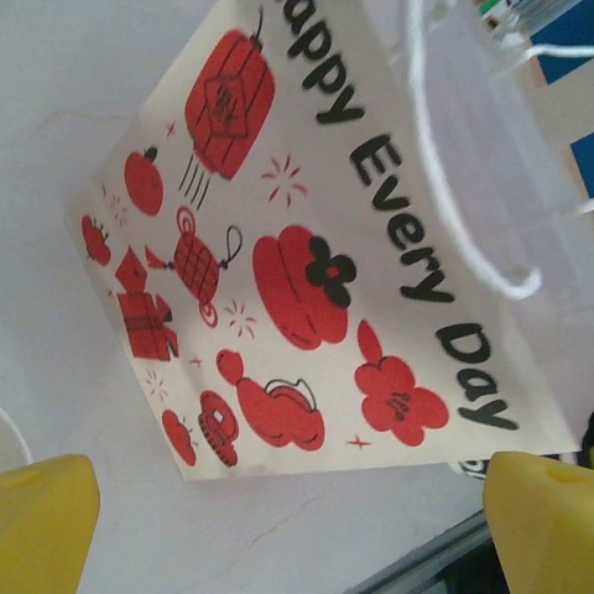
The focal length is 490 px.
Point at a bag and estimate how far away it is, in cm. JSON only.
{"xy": [300, 309], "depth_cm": 21.3}
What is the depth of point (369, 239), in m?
0.18
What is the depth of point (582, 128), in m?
0.76
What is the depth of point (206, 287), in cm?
25.5
